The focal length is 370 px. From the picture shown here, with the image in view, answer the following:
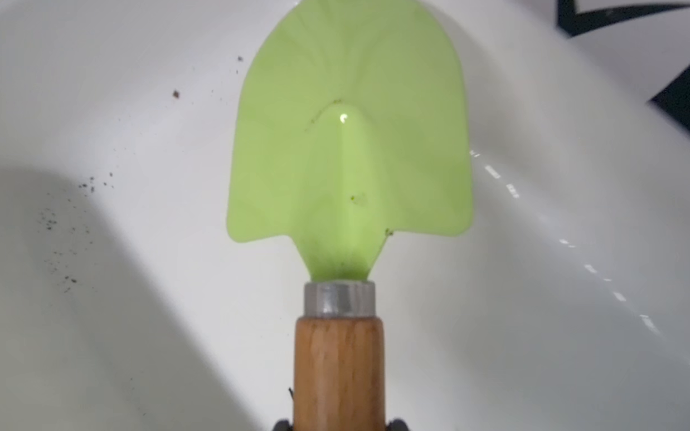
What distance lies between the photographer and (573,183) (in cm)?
17.0

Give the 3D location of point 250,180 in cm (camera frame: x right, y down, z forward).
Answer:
(-3.0, -1.0, 11.8)

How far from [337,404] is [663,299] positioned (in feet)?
0.59

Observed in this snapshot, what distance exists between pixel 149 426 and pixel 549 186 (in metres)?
0.20

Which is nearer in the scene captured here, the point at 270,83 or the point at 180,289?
the point at 270,83

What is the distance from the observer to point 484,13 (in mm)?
161

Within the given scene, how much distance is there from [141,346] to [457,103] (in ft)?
0.53

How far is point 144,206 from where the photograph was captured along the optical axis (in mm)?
187

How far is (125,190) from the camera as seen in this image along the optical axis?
187 mm

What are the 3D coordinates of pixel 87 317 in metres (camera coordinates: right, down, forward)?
(-0.114, 0.042, 0.165)

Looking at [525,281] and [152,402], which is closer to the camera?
[152,402]

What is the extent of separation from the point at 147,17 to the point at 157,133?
0.160 ft

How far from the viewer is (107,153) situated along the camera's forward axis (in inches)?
7.18

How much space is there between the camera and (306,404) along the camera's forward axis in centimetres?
7.1

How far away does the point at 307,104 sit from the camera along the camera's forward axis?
0.370 ft

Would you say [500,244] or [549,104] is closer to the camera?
[549,104]

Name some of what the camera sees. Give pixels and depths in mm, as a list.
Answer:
- shovel [350, 131]: 102 mm

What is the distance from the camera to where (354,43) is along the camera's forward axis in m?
0.12
